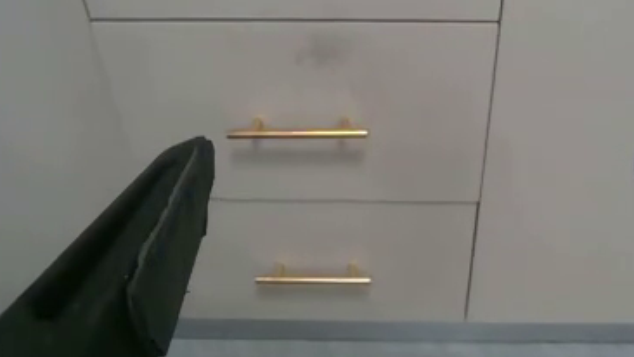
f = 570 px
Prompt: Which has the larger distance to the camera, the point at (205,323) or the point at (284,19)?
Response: point at (205,323)

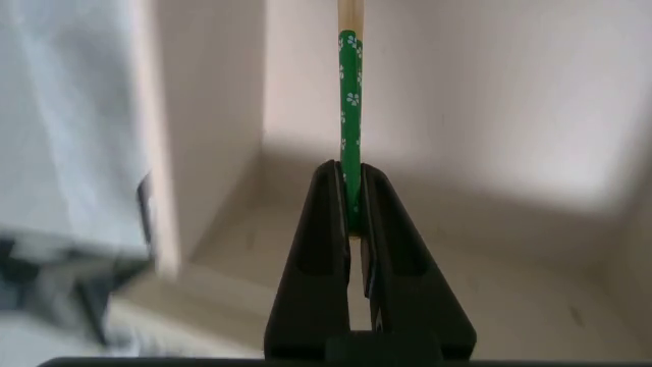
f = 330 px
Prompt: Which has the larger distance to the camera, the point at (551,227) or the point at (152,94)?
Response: point at (551,227)

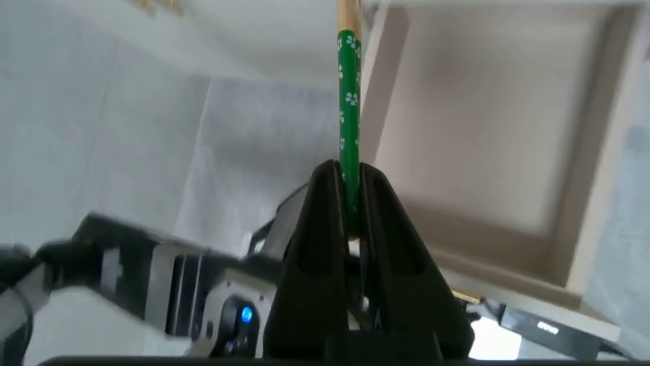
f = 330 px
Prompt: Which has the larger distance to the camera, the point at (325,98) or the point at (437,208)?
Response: point at (325,98)

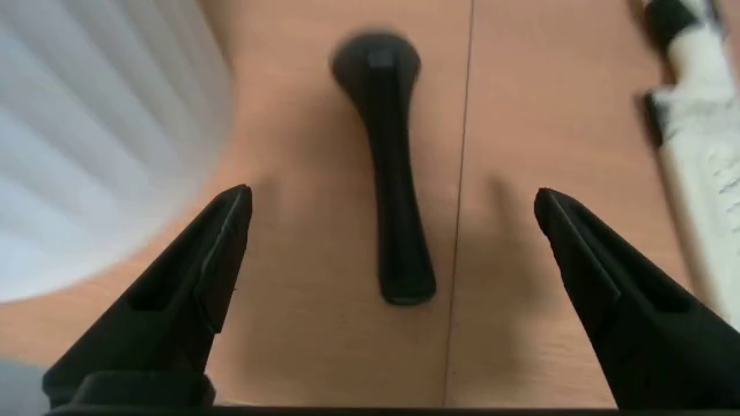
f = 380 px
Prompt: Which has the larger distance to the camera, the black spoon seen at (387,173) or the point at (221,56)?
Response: point at (221,56)

